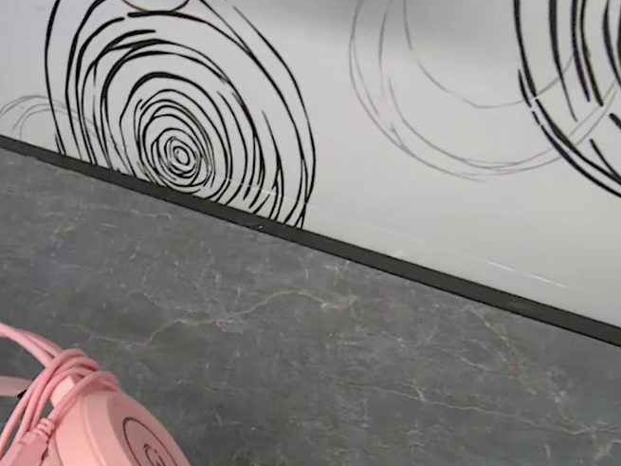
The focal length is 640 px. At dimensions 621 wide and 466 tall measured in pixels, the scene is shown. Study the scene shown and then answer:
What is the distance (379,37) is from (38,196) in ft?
1.221

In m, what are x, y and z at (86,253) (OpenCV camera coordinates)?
(-0.216, 0.022, 0.602)

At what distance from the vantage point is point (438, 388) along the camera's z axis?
0.509m

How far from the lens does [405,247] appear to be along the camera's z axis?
639 millimetres

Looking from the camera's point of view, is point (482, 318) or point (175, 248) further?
point (175, 248)

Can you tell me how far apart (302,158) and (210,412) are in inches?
10.12

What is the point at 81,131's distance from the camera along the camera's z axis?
2.381 feet

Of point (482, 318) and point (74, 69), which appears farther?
point (74, 69)

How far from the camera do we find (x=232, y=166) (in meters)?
0.672

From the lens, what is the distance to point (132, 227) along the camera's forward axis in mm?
633

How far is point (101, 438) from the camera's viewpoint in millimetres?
288

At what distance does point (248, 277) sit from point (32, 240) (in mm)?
218

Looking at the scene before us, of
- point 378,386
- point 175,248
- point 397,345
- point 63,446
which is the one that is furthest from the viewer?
point 175,248

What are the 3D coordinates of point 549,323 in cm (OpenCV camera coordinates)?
(21.5, 8.1, 58.8)

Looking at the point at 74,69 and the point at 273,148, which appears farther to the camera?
the point at 74,69

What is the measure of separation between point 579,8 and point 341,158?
223 millimetres

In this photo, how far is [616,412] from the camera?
0.501m

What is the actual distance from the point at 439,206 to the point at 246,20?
9.02 inches

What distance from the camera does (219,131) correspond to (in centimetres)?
65.7

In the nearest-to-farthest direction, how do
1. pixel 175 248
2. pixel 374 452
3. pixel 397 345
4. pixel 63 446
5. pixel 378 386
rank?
pixel 63 446
pixel 374 452
pixel 378 386
pixel 397 345
pixel 175 248

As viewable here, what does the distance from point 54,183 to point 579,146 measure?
1.652ft

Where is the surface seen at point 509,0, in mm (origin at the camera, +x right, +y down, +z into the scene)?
(138, -147, 493)

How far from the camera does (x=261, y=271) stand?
0.595 meters
